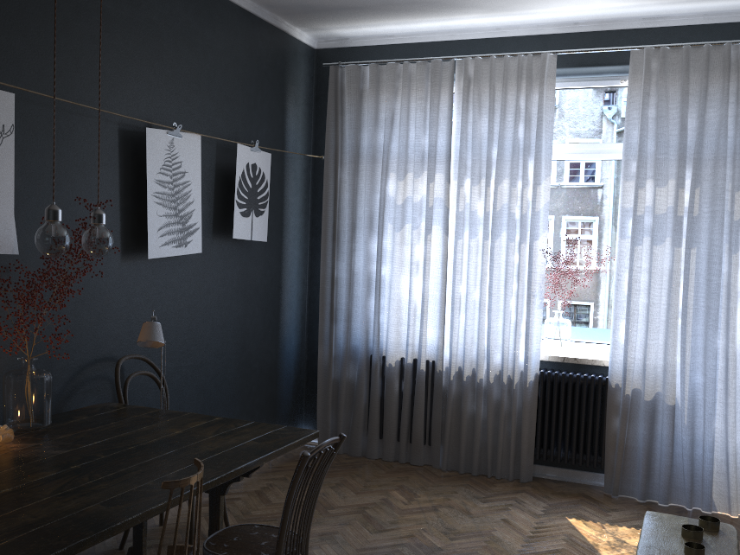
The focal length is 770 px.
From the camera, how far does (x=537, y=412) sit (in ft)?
16.8

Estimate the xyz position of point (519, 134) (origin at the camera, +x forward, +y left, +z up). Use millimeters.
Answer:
(4968, -970, 923)

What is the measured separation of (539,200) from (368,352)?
160 centimetres

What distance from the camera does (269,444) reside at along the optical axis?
2962mm

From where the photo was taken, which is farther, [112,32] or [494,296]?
[494,296]

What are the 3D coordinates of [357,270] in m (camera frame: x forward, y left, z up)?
(5.47, 0.09, 0.05)

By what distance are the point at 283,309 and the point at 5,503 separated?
3319 millimetres

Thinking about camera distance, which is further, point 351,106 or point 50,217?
point 351,106

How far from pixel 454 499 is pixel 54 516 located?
9.58 ft

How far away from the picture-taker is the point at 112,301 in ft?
12.6

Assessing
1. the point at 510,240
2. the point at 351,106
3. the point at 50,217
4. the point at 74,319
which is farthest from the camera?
the point at 351,106

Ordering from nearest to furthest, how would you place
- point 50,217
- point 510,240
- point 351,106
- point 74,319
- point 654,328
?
point 50,217
point 74,319
point 654,328
point 510,240
point 351,106

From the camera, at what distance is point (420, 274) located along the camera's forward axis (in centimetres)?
531

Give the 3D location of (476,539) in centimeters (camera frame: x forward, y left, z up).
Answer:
(396, -56, -137)

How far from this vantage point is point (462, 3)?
15.4 feet

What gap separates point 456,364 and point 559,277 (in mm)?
900

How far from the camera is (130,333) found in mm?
3974

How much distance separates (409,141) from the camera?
17.4 ft

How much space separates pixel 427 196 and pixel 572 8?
147 cm

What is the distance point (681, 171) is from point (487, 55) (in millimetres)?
1443

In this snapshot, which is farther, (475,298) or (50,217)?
(475,298)

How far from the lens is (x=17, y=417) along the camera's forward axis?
2978mm

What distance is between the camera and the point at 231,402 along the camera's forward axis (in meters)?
4.89
